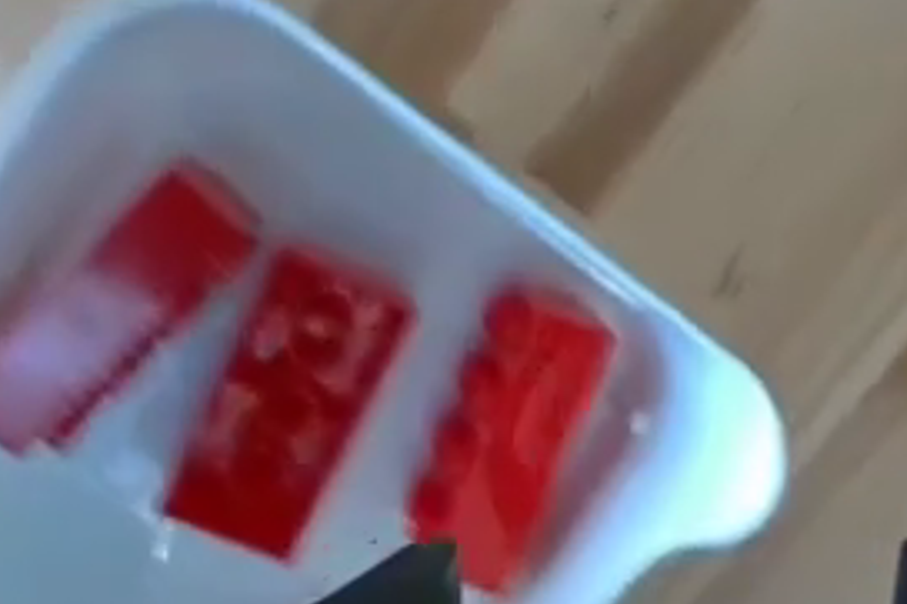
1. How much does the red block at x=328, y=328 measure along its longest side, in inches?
around 2.6 inches
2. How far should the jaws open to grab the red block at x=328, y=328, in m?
Roughly 0.030 metres.
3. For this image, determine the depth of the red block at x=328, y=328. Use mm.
Maybe 236 millimetres.
